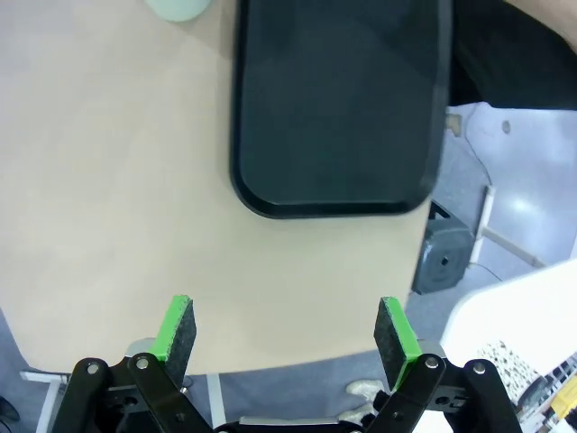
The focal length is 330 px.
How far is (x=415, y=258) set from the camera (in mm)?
457

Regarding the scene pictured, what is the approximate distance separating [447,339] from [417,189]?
366 mm

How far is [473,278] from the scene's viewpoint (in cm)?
189.8

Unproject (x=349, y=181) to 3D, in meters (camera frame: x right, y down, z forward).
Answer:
(0.070, -0.049, 0.377)

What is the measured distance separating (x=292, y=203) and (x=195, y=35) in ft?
0.69

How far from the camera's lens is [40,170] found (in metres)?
0.28

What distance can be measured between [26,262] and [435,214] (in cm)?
142.5

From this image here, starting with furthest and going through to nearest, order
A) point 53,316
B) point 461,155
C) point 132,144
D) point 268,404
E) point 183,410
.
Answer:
point 268,404
point 461,155
point 53,316
point 132,144
point 183,410

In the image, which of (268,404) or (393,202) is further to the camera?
(268,404)

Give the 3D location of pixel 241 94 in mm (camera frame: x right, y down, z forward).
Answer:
(-48, -129, 307)

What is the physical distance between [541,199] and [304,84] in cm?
246.7

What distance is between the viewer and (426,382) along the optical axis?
82mm

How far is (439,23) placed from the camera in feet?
1.08

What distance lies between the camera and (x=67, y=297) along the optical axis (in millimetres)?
333

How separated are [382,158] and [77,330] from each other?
0.45 m

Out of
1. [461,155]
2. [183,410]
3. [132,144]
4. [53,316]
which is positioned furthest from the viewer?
[461,155]

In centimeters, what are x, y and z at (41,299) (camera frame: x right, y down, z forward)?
(-31.6, 9.6, 32.2)

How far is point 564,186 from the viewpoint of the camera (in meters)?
2.00

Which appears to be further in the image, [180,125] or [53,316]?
[53,316]

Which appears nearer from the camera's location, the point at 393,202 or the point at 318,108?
the point at 318,108

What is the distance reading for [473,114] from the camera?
4.944 feet

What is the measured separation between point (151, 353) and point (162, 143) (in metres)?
0.26

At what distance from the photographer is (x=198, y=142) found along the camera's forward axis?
31.8 cm
